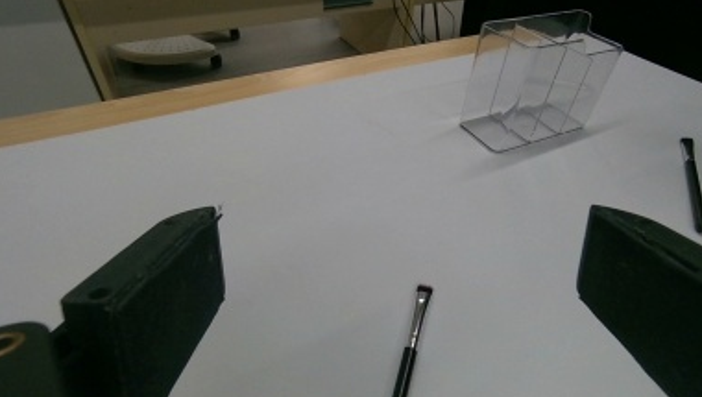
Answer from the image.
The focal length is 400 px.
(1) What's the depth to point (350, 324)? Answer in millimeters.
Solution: Approximately 236 mm.
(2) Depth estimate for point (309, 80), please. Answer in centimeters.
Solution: Approximately 50.8 cm.
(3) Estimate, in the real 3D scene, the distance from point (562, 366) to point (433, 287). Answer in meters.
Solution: Approximately 0.084 m.
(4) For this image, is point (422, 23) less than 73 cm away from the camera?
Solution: No.
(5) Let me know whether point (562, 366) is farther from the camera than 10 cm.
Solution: Yes.
